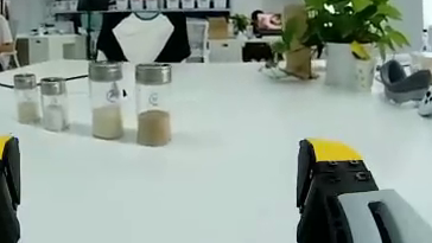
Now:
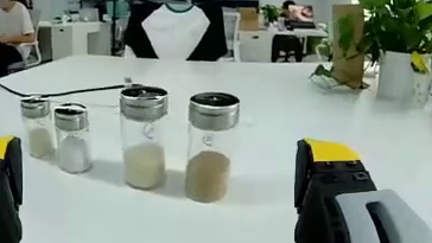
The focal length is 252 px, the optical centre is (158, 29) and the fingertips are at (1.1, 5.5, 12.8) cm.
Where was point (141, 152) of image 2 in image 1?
[105, 107]
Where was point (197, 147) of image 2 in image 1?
[145, 105]
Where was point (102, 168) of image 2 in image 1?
[77, 129]
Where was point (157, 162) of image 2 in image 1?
[116, 117]
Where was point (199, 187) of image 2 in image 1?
[149, 134]
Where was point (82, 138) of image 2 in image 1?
[61, 104]
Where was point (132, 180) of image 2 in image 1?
[98, 133]
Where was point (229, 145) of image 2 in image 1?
[170, 102]
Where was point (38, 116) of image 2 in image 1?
[27, 88]
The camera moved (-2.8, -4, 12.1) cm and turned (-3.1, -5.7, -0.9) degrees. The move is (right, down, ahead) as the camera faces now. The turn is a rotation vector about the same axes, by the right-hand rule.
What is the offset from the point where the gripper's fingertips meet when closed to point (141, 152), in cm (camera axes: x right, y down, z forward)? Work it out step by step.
In image 1: (105, 107)
Lens distortion: too large to triangulate
Depth ≈ 25.8 cm
Right of the camera ≈ -1.9 cm
Down from the camera ≈ 13.8 cm
From the fingertips = (right, down, depth) - fingertips = (-1.9, 13.8, 25.8) - (1.1, 5.5, 12.8) = (-3.0, 8.3, 13.0) cm
Is that point where the fingertips would close? no
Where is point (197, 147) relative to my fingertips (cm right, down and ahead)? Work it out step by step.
In image 1: (145, 105)
Lens distortion: too large to triangulate
Depth ≈ 23.9 cm
Right of the camera ≈ 4.0 cm
Down from the camera ≈ 12.3 cm
From the fingertips = (right, down, depth) - fingertips = (4.0, 12.3, 23.9) - (1.1, 5.5, 12.8) = (2.9, 6.8, 11.1) cm
Is that point where the fingertips would close? no
